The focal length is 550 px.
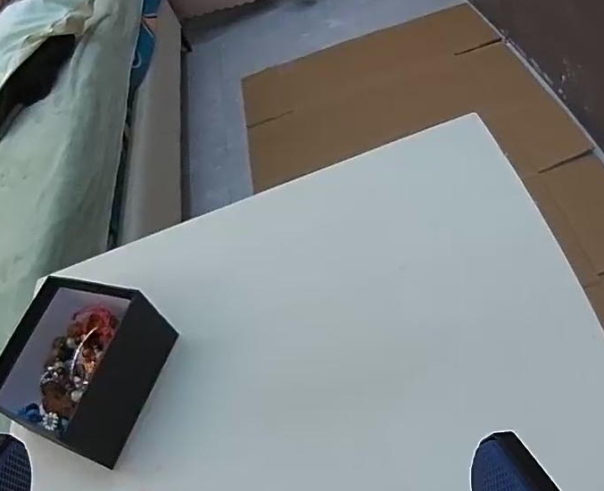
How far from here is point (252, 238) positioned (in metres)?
0.42

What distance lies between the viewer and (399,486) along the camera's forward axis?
0.873ft

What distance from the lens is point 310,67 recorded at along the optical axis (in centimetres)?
135.9

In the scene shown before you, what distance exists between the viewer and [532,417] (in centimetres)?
26.2

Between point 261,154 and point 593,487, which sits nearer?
point 593,487

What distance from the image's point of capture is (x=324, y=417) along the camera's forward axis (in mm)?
308

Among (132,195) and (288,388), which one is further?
(132,195)

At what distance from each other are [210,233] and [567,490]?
32.3 centimetres

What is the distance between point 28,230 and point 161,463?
14.12 inches

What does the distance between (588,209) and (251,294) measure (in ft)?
2.22

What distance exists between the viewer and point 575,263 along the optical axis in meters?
0.77

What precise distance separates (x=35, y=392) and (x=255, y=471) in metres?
0.19

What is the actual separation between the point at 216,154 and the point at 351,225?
0.92 metres

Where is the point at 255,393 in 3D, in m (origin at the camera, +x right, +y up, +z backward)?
(-0.028, -0.092, -0.335)

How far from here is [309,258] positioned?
0.39 metres

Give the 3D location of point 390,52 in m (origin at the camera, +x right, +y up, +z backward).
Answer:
(0.222, 0.474, -1.285)

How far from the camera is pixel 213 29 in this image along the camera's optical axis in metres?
1.72

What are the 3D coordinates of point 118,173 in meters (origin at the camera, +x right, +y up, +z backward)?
(-0.289, 0.117, -0.836)

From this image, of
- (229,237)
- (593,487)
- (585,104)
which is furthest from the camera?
(585,104)

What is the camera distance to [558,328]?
0.29 m

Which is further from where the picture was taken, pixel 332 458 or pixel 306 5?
pixel 306 5

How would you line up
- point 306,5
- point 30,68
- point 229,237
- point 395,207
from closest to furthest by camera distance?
point 395,207 → point 229,237 → point 30,68 → point 306,5

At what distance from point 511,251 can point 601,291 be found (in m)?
0.51
